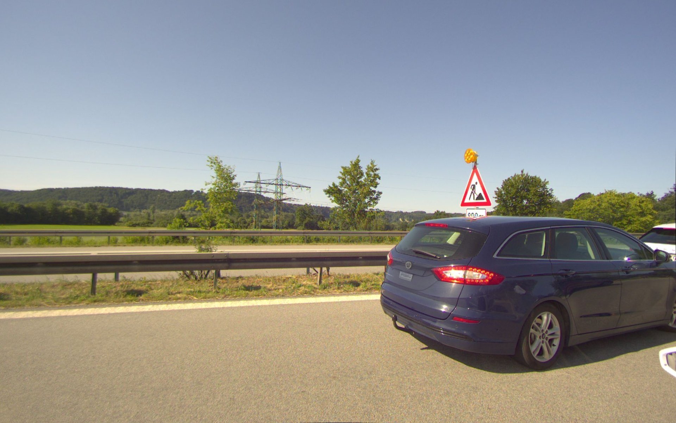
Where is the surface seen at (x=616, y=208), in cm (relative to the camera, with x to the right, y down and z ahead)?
(2984, -63, 3753)

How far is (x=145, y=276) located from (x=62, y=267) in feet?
8.58

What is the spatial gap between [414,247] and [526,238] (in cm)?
230

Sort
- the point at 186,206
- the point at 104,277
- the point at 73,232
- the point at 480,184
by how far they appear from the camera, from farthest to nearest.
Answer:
the point at 186,206, the point at 73,232, the point at 480,184, the point at 104,277

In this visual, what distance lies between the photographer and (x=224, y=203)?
22439 millimetres

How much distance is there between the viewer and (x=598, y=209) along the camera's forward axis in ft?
127

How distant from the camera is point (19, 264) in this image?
532 cm

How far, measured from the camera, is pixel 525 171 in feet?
120

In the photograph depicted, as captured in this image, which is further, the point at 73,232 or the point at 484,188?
the point at 73,232

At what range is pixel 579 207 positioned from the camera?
4018cm

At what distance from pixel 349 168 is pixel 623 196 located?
32.6 metres

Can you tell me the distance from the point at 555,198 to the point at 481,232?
38.3 metres

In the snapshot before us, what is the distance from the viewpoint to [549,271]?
3524 millimetres

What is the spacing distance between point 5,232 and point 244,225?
11253 mm

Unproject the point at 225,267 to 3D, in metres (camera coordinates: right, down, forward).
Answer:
(-2.05, 0.90, 6.14)

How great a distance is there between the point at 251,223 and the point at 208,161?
17.3 ft

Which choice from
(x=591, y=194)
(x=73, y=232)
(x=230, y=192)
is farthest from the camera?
(x=591, y=194)

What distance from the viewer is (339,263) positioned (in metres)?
6.76

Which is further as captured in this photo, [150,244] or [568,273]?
[150,244]

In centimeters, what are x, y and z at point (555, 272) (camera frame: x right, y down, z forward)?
(217, 57, 350)

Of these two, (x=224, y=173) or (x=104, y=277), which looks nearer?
(x=104, y=277)

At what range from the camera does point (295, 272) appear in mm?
9097

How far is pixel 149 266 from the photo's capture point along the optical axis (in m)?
5.77
